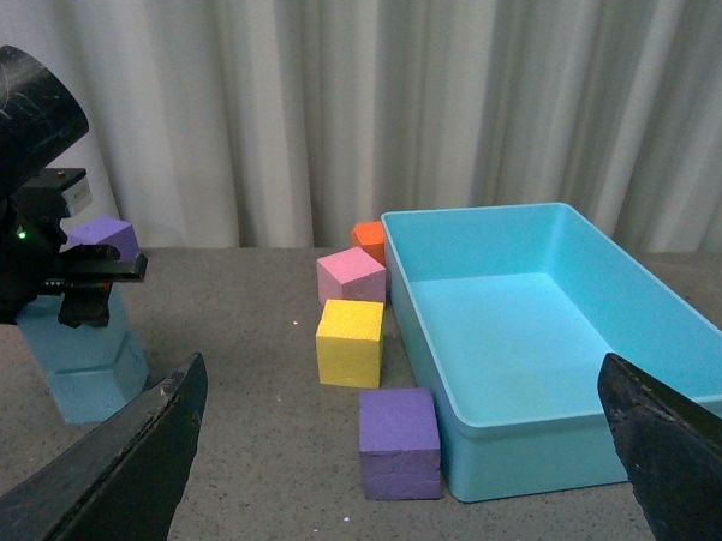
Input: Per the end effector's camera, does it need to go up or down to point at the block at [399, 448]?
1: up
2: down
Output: 2
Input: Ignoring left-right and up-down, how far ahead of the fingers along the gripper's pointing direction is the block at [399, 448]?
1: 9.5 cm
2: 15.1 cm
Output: 2
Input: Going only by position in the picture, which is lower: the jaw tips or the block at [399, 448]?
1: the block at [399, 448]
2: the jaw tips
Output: 1
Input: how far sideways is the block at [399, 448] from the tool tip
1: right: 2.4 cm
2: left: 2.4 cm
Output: 1
